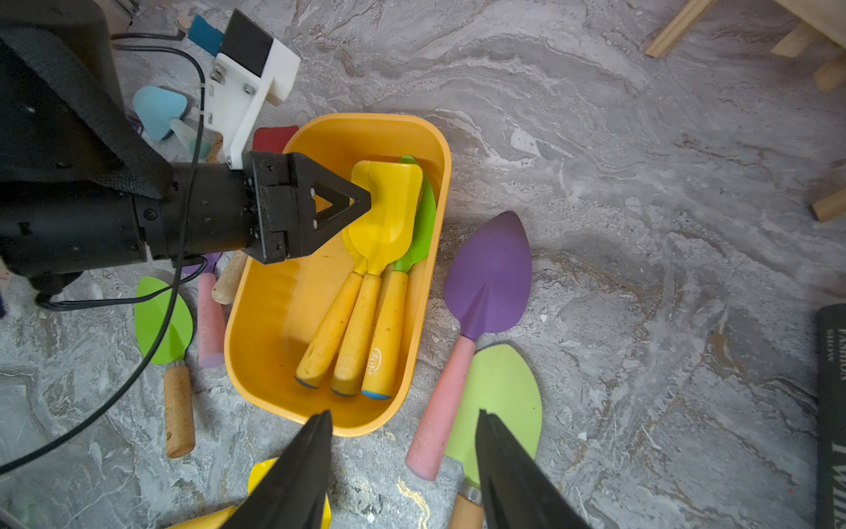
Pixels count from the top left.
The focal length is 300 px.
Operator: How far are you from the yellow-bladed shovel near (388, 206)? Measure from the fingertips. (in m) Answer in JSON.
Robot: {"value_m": 0.217}
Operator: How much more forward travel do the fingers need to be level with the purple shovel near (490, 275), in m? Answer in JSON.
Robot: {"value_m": 0.173}
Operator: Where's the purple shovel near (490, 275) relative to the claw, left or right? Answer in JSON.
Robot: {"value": "right"}
